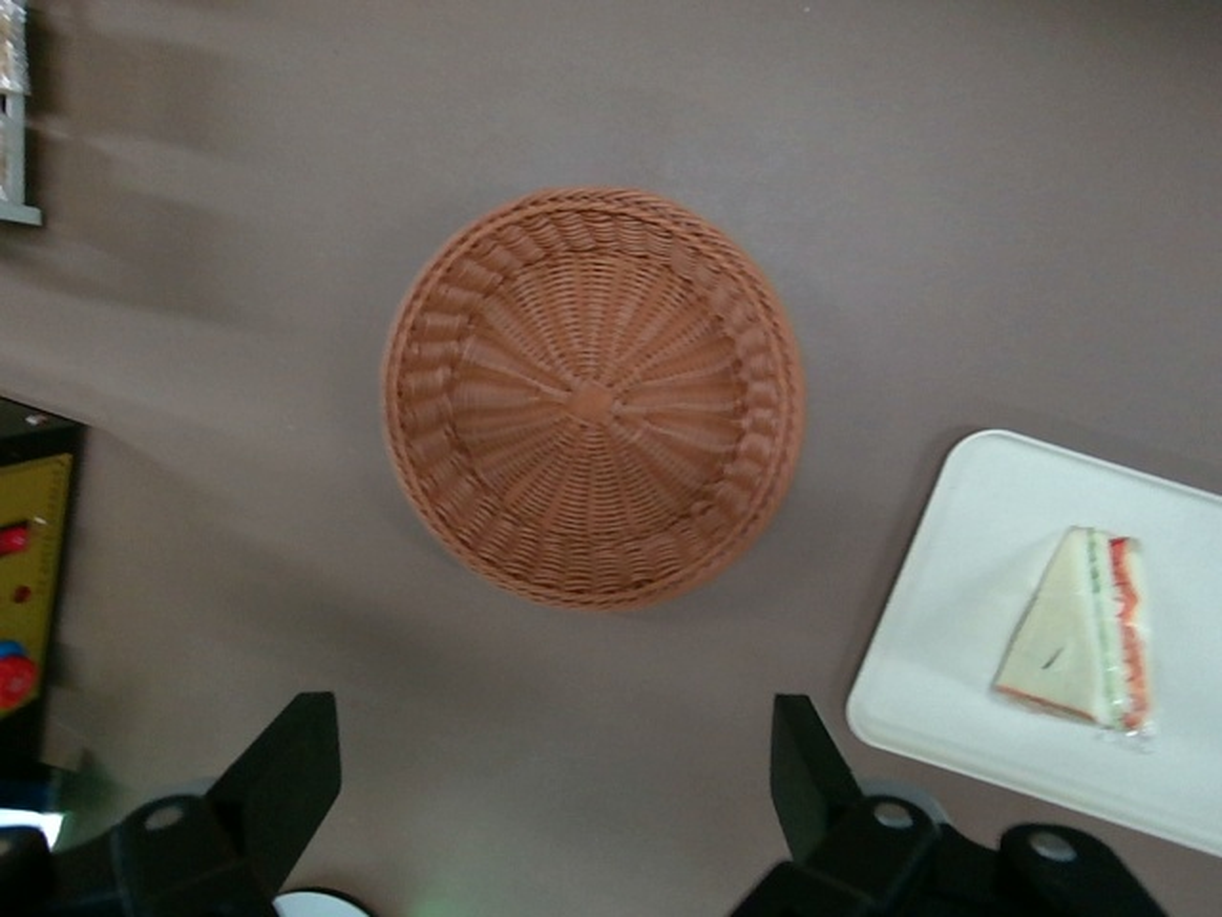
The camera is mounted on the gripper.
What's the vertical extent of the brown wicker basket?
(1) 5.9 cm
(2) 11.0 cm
1

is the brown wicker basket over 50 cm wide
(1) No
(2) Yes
1

